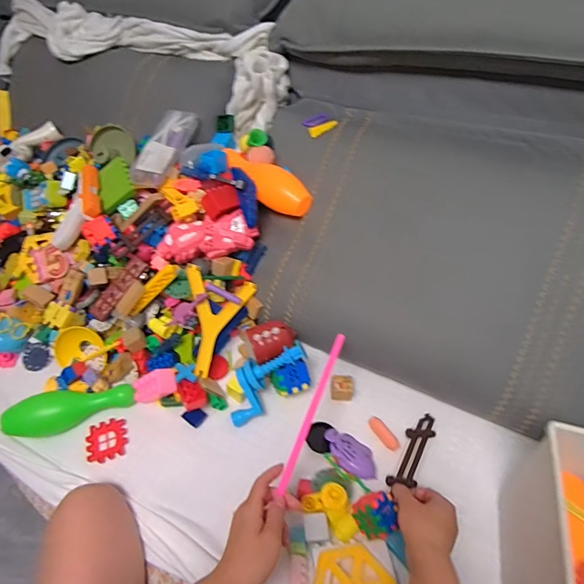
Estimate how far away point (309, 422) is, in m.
0.55
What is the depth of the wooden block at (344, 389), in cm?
66.9
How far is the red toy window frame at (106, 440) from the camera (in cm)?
65.3
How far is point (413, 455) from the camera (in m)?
0.58
